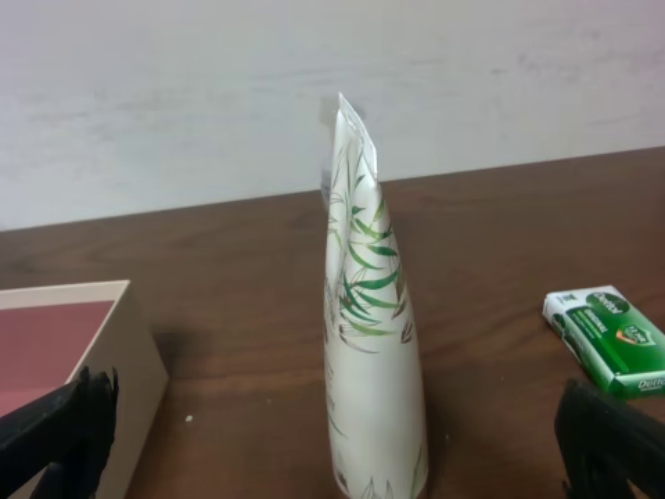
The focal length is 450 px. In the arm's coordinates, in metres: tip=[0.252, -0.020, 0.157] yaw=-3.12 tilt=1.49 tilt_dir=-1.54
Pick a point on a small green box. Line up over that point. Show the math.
Small green box: at (635, 362)
Where the gripper would land: below the picture
Offset right in the picture ≈ 0.165 m
Offset up in the picture ≈ 0.140 m
Picture right, in the arm's axes = (cos(yaw), sin(yaw)) = (cos(-3.12), sin(-3.12)) = (-1.000, -0.022)
Picture up, in the arm's axes = (-sin(yaw), cos(yaw)) = (0.022, -1.000)
Move = offset right × picture right + offset up × picture up = 0.165 × (-1.000, -0.022) + 0.140 × (0.022, -1.000) = (-0.162, -0.144) m
Target = tip + move = (0.252, -0.020) + (-0.162, -0.144) = (0.090, -0.164) m
Distance to move = √((-0.162)² + (-0.144)²) = 0.217 m
Lined up to begin with (within 0.02 m)? 0.217 ≥ 0.02, so no
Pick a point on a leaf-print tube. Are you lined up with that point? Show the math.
Leaf-print tube: at (373, 368)
Where the gripper would land: below the picture
Offset right in the picture ≈ 0.007 m
Offset up in the picture ≈ 0.065 m
Picture right, in the arm's axes = (cos(yaw), sin(yaw)) = (cos(-3.12), sin(-3.12)) = (-1.000, -0.022)
Picture up, in the arm's axes = (-sin(yaw), cos(yaw)) = (0.022, -1.000)
Move = offset right × picture right + offset up × picture up = 0.007 × (-1.000, -0.022) + 0.065 × (0.022, -1.000) = (-0.006, -0.065) m
Target = tip + move = (0.252, -0.020) + (-0.006, -0.065) = (0.246, -0.085) m
Distance to move = √((-0.006)² + (-0.065)²) = 0.065 m
Lined up (within 0.02 m)? 0.065 ≥ 0.02, so no
